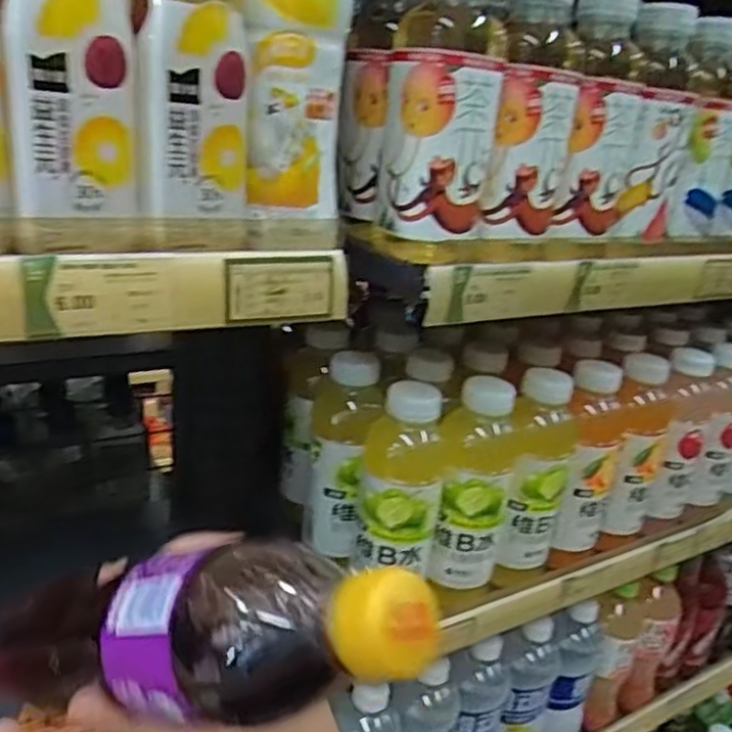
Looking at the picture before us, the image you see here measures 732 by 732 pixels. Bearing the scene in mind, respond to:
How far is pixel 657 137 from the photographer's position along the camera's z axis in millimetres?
505

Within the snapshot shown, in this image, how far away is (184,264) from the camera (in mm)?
357

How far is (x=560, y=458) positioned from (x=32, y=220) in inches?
17.55

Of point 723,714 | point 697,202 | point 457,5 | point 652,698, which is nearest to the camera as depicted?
point 457,5

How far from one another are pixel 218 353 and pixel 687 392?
0.457 m

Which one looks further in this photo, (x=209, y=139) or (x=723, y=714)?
(x=723, y=714)

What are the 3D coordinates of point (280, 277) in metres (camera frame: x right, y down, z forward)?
(-0.047, -0.049, 0.386)

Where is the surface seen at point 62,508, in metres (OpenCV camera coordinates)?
(-0.287, 0.135, 0.662)

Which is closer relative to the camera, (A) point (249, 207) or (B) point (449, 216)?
(A) point (249, 207)

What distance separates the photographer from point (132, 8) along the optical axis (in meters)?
0.321

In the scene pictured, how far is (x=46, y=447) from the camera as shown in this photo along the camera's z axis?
2.169 feet

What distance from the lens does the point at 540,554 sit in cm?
62.0

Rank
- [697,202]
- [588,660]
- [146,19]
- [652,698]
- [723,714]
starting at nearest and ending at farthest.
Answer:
[146,19], [697,202], [588,660], [652,698], [723,714]

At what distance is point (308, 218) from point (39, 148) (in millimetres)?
140

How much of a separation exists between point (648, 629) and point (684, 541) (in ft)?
0.515

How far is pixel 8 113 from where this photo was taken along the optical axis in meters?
0.312

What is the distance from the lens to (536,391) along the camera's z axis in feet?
1.919

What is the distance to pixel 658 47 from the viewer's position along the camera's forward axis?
51.0cm

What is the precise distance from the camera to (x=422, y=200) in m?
0.429

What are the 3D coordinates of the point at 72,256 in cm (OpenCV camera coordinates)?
(-14.0, -5.2, 33.3)

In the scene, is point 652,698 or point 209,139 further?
point 652,698

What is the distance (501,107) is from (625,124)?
3.98 inches

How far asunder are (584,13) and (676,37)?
3.06 inches
